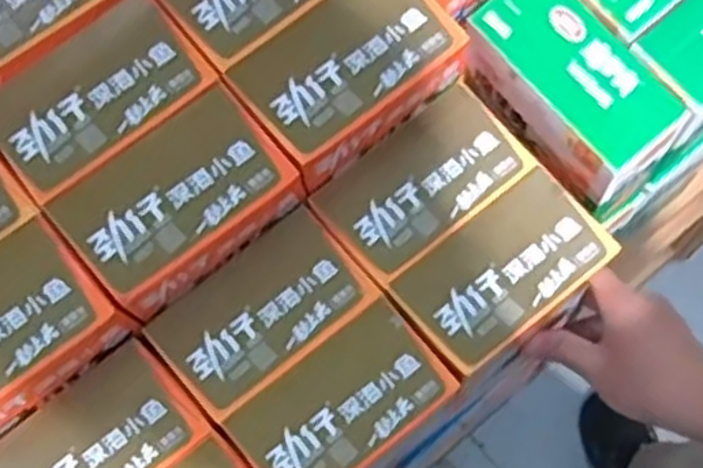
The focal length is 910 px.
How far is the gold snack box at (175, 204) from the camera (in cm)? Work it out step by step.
Endpoints: (88, 269), (265, 135)
Physical span ≈ 12.3 cm
Span in the image = √((265 - 88)² + (269 - 135)²) = 222 px
Distance = focal length · physical span / span in the image = 910 · 12.3 / 222 = 50.4 cm
